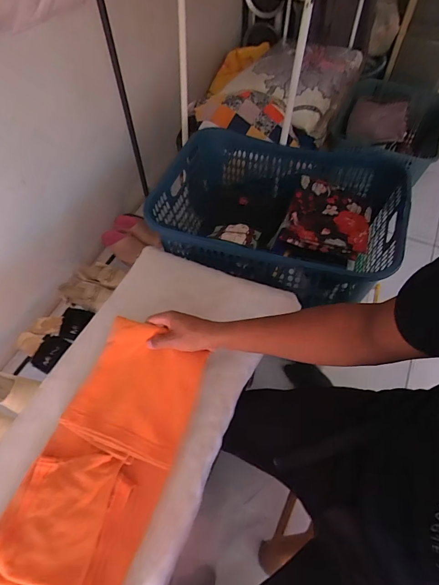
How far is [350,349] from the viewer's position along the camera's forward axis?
513 millimetres

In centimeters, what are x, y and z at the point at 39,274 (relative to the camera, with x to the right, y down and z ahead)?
(-71.6, -7.0, 145.2)

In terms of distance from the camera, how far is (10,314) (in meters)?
1.37

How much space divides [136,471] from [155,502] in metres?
0.05

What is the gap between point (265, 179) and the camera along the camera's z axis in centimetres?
107.2

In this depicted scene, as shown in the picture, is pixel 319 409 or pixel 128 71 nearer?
pixel 319 409

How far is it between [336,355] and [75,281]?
106.5cm

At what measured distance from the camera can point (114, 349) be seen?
655 mm

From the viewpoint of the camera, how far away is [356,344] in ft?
1.65

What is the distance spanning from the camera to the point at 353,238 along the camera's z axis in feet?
2.99

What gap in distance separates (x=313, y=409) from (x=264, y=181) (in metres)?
0.71

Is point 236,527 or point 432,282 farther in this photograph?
point 236,527

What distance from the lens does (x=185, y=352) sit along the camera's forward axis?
0.62 metres

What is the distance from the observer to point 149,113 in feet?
5.15

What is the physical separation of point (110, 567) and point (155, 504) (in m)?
0.10

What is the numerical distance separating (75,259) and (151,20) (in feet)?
3.00

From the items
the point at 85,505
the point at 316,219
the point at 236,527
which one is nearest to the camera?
the point at 85,505

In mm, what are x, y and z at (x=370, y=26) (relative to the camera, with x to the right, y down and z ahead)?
(742, -1304, 1784)

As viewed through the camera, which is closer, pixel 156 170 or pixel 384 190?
pixel 384 190

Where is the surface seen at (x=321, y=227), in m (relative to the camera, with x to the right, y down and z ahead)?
(0.257, -0.164, 0.918)

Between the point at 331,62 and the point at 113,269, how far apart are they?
1.27 meters

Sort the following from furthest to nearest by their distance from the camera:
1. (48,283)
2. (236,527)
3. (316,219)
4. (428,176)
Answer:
(428,176)
(48,283)
(236,527)
(316,219)

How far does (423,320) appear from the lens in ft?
1.42
